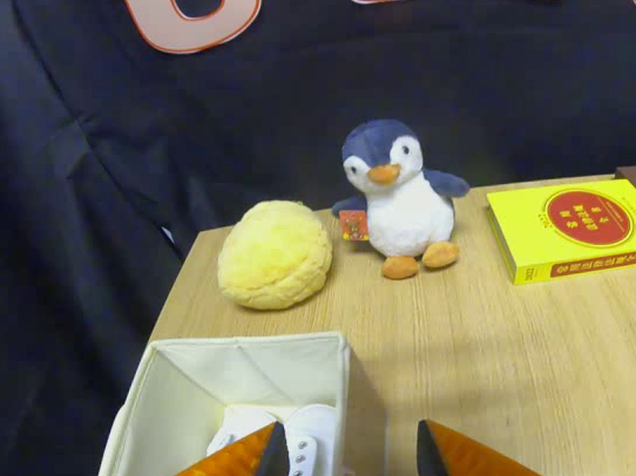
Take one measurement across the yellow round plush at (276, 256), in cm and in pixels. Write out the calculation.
Real span ~ 15.2 cm
Endpoints: (217, 256), (332, 256)
Span in pixels = 332 - 217 = 115 px
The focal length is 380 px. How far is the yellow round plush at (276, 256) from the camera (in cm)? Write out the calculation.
Depth = focal length * real span / span in pixels = 380 * 15.2 / 115 = 50.2 cm
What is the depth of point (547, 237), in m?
0.469
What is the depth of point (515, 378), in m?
0.379
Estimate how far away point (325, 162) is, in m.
0.755
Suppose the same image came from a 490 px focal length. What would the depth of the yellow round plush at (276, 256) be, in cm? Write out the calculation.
Depth = focal length * real span / span in pixels = 490 * 15.2 / 115 = 64.8 cm
